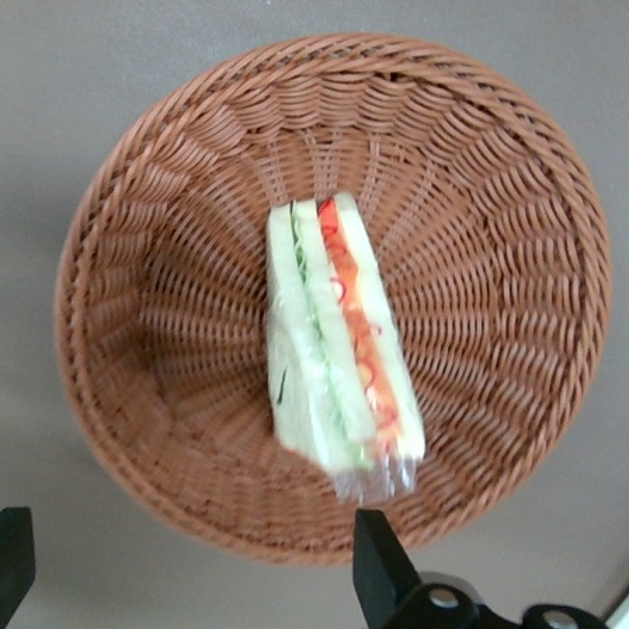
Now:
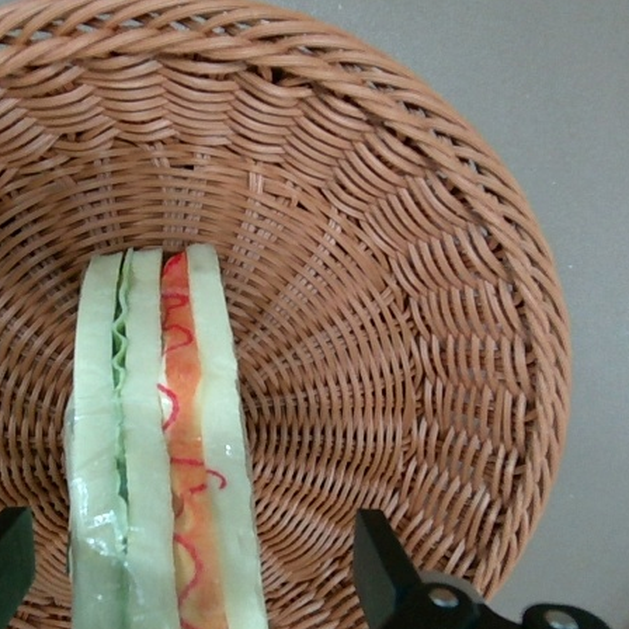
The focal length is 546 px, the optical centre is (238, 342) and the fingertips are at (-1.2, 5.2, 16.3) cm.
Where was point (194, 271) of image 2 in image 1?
[340, 211]
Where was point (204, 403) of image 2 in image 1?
[361, 287]
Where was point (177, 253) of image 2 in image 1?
[327, 200]
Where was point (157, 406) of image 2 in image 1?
[332, 290]
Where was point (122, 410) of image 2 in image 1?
[311, 294]
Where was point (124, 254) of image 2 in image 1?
[291, 205]
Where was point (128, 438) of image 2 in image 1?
[318, 309]
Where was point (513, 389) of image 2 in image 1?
[568, 273]
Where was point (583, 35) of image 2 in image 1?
[608, 13]
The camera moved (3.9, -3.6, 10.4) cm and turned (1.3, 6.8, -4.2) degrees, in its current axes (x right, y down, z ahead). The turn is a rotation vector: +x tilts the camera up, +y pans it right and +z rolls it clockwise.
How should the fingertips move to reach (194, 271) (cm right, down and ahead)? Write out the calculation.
In image 1: (340, 211)
Lens distortion: small
Without the rotation = (340, 211) rotated by (-1.3, -6.8, 4.2) degrees = (282, 231)
Parallax in x = 282 − 194 = 88 px
Pixels from centre = 282 − 238 = 44 px
Depth = (focal length × move right − pixels from centre × move ahead) / parallax = (546 × 3.9 − 44 × 10.4) / 88 = (2129.4 − 457.6) / 88 = 1671.8 / 88 = 19.0 cm
Right of the camera = (x − centre x) × depth / focal length = (194 − 238) × 19.0 / 546 = -1.5 cm
Down from the camera = (y − centre y) × depth / focal length = (271 − 342) × 19.0 / 546 = -2.5 cm
From the fingertips = (right, down, depth) − fingertips = (-1.5, -2.5, 19.0) − (-1.2, 5.2, 16.3) = (-0.3, -7.7, 2.7) cm
Between the fingers? no
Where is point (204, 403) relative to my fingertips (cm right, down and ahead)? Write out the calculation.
In image 1: (361, 287)
Lens distortion: small
Without the rotation = (361, 287) rotated by (-1.3, -6.8, 4.2) degrees = (297, 307)
Parallax in y = 307 − 403 = -96 px
Pixels from centre = 307 − 342 = -35 px
Depth = (focal length × move down − pixels from centre × move ahead) / parallax = (546 × (-3.6) − (-35) × 10.4) / (-96) = (-1965.6 − (-364)) / (-96) = -1601.6 / (-96) = 16.7 cm
Right of the camera = (x − centre x) × depth / focal length = (204 − 238) × 16.7 / 546 = -1.0 cm
Down from the camera = (y − centre y) × depth / focal length = (403 − 342) × 16.7 / 546 = 1.9 cm
From the fingertips = (right, down, depth) − fingertips = (-1.0, 1.9, 16.7) − (-1.2, 5.2, 16.3) = (0.2, -3.3, 0.4) cm
Between the fingers? no
